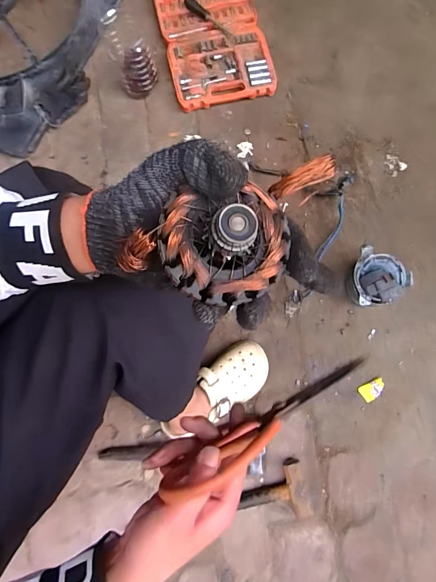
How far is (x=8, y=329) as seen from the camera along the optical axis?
0.35 meters

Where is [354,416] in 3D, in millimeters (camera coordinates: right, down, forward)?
(281, 260, 736)

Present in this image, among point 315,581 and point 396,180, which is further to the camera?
point 396,180

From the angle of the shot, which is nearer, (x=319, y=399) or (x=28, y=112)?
(x=319, y=399)

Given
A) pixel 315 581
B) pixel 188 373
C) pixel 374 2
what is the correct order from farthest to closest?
pixel 374 2, pixel 315 581, pixel 188 373

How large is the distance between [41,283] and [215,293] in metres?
0.16

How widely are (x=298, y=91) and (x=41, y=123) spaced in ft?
2.09

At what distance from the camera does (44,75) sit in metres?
0.83

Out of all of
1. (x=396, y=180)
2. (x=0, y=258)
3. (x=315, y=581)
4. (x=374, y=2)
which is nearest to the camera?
(x=0, y=258)

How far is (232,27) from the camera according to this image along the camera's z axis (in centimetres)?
89.4

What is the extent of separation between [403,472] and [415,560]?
159mm

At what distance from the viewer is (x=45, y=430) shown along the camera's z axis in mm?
364

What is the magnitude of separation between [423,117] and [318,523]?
3.075ft

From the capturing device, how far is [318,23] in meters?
0.93

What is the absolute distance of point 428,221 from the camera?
2.742 feet

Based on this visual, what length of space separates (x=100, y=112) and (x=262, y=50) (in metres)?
0.44

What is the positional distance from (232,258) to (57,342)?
208 millimetres

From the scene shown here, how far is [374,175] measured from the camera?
831 millimetres

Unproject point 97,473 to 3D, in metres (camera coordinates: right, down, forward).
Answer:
(-0.248, 0.376, 0.733)

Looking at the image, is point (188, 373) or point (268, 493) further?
point (268, 493)

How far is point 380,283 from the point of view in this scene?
0.71 meters

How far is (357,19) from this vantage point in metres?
0.93

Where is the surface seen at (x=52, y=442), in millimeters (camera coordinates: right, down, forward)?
(-179, 163, 384)
